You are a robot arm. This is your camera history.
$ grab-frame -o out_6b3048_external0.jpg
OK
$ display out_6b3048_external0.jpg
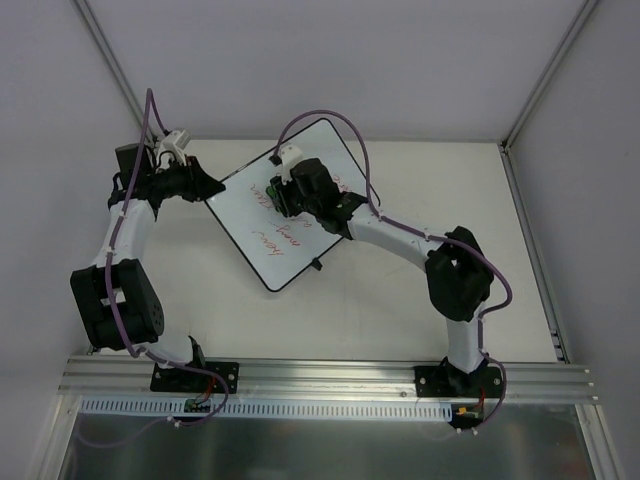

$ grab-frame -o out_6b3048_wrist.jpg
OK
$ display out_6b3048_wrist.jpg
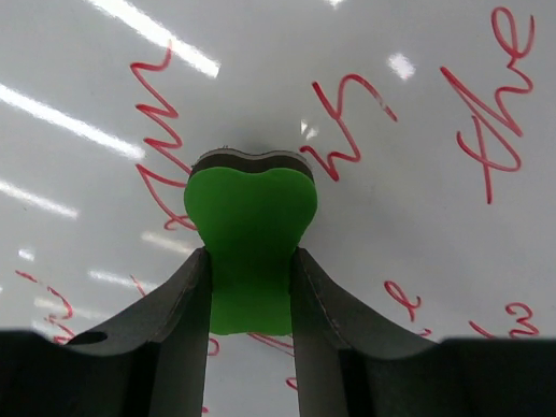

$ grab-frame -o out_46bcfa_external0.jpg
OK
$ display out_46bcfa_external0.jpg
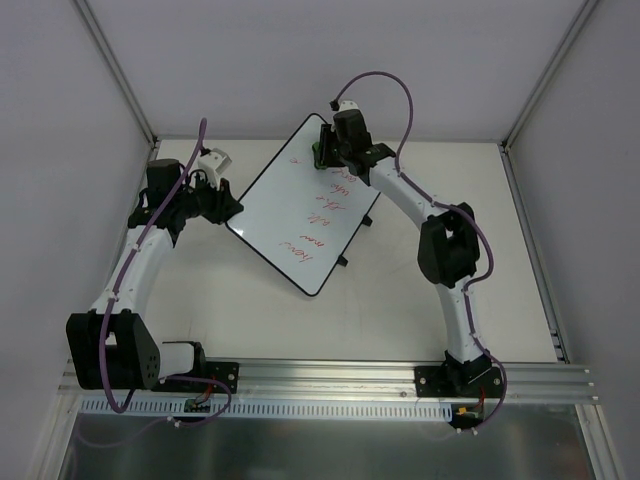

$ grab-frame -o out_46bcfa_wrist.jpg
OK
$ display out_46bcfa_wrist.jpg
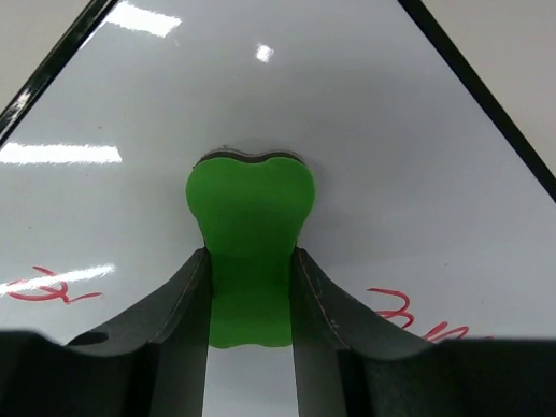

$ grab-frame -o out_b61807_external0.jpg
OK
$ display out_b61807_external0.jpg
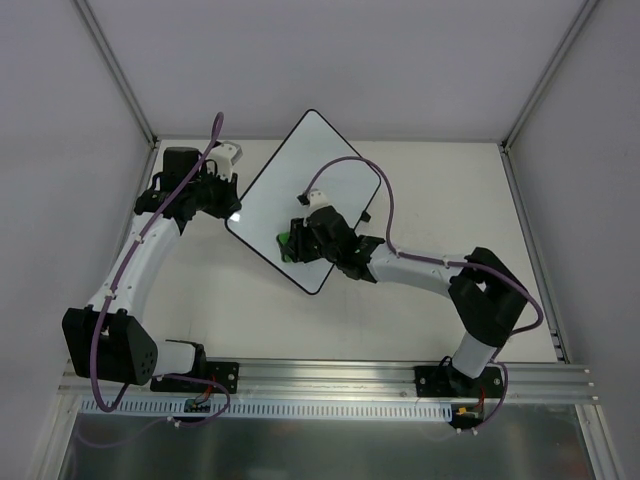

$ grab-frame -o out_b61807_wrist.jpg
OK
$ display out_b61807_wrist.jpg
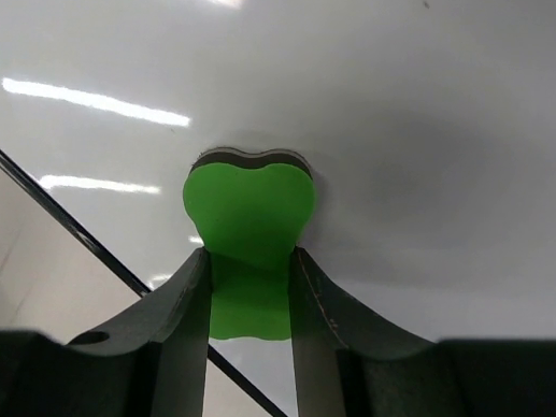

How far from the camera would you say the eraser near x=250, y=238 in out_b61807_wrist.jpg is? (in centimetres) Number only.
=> 14.0
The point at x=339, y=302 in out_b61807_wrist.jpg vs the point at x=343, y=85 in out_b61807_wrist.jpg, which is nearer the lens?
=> point at x=339, y=302 in out_b61807_wrist.jpg
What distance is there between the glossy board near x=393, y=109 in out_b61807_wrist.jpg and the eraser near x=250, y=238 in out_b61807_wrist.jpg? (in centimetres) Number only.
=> 6.3
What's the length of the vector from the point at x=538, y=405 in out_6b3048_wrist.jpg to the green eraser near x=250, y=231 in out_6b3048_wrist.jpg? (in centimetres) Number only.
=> 11.0
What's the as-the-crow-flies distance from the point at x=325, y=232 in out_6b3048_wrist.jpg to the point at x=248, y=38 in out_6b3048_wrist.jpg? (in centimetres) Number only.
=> 8.6
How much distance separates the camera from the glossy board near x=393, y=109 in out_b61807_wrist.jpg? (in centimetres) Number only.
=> 13.8
